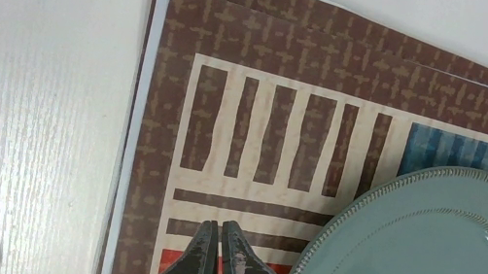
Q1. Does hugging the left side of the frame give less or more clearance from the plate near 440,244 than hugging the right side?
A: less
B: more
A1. B

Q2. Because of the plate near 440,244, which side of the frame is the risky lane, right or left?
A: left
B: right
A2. B

